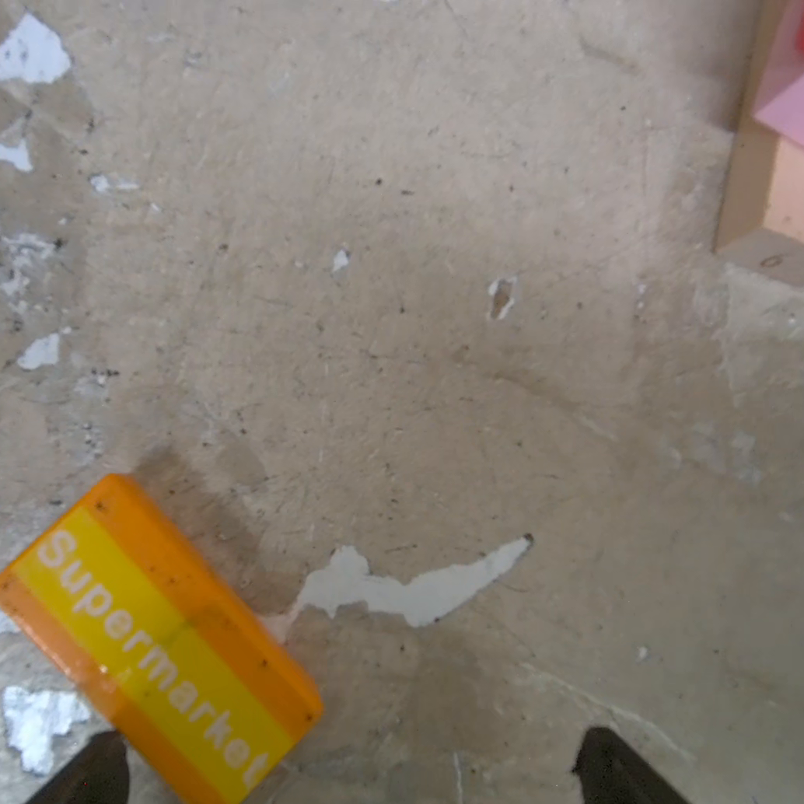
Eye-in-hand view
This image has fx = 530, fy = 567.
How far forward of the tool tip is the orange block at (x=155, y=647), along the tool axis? 0.4 inches
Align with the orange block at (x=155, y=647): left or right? Left
